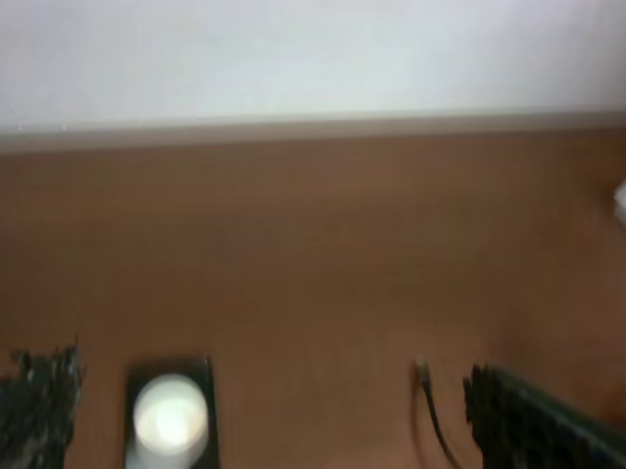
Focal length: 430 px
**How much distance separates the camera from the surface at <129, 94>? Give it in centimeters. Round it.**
50 centimeters

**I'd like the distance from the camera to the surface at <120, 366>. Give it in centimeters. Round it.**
35 centimeters

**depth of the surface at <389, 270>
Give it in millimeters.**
467 millimeters

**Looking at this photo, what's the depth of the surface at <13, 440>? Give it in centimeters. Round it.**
7 centimeters

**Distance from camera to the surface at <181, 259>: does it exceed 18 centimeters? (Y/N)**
Y

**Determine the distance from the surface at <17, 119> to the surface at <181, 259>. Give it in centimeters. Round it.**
28 centimeters

